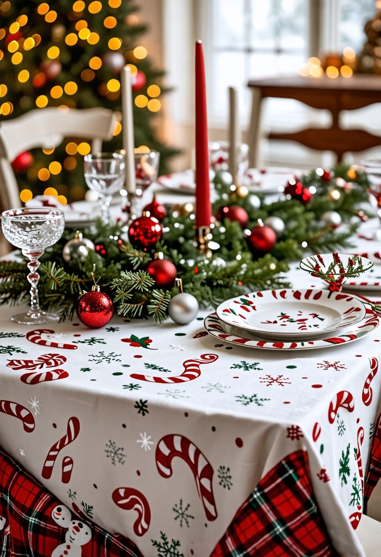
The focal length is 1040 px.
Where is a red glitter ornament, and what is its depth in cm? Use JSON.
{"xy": [145, 232], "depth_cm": 181.3}
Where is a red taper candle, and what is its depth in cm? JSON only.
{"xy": [200, 144], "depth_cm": 180.6}
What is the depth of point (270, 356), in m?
1.555
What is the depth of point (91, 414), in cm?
145.1
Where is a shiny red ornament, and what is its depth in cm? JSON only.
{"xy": [94, 308], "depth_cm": 164.1}
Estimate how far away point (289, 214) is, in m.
2.152
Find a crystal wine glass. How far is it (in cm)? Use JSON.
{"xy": [104, 177], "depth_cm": 209.3}
